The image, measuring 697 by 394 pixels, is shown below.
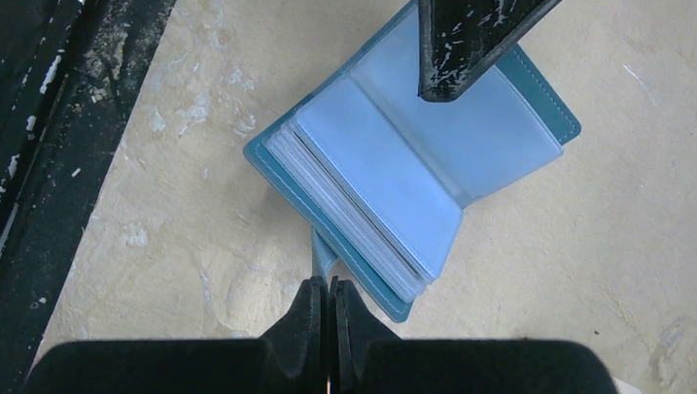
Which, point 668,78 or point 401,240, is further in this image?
point 668,78

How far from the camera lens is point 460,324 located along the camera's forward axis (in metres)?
0.24

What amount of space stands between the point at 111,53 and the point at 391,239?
6.76 inches

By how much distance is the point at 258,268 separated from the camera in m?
0.22

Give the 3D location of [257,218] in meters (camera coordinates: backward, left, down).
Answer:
(-0.216, 0.047, 0.011)

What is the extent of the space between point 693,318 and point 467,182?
20.7cm

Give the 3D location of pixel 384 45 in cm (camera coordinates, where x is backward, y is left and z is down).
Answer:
(-19.9, -1.7, -7.2)

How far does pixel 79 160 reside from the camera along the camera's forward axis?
21.0 centimetres

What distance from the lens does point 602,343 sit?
0.889 feet

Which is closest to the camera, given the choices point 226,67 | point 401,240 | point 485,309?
point 401,240

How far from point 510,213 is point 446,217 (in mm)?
59

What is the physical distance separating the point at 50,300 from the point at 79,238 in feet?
0.11

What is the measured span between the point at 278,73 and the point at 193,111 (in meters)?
0.05

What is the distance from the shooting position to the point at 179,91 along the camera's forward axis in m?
0.21

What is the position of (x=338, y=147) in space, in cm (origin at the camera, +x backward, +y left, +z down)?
(-18.6, 0.4, -2.2)

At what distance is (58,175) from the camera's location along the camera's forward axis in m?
0.21

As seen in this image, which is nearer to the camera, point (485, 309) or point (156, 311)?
point (156, 311)

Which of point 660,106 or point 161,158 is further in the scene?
point 660,106

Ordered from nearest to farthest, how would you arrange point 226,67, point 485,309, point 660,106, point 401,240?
point 401,240, point 226,67, point 485,309, point 660,106

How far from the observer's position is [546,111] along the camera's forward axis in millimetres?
201

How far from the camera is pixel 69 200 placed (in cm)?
20.9

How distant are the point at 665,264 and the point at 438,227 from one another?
18.5 cm

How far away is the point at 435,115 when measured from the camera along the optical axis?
0.21m
